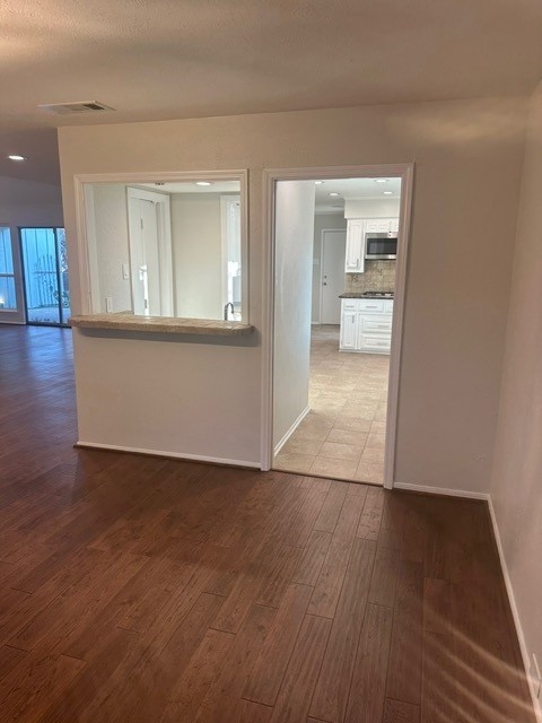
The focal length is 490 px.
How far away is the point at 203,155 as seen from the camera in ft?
10.6

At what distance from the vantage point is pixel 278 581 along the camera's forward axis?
237 centimetres

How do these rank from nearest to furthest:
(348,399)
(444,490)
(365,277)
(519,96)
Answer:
(519,96) → (444,490) → (348,399) → (365,277)

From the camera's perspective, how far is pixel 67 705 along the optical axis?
5.58 feet

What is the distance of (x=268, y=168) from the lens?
3143 millimetres

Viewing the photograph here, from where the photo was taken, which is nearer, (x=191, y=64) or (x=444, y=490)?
(x=191, y=64)

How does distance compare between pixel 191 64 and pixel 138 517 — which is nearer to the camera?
pixel 191 64

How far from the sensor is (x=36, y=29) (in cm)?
195

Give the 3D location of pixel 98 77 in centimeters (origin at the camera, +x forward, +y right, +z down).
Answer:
(246, -87, -143)

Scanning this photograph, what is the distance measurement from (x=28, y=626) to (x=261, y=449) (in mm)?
1833

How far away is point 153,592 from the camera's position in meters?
2.28

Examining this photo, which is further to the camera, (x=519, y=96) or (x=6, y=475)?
(x=6, y=475)

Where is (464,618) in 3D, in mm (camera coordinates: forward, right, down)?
(2125, 840, 1115)

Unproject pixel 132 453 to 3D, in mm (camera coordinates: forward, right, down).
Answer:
(3850, -1087, 723)

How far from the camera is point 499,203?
2809 millimetres

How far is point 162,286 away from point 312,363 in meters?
2.51

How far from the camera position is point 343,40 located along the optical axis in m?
2.00

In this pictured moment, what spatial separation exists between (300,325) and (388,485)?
1.77 meters

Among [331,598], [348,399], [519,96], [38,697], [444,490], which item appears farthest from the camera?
[348,399]

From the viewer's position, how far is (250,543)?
2666mm

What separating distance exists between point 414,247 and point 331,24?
1.42 metres

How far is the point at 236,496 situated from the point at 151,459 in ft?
2.95

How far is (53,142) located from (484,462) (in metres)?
4.04
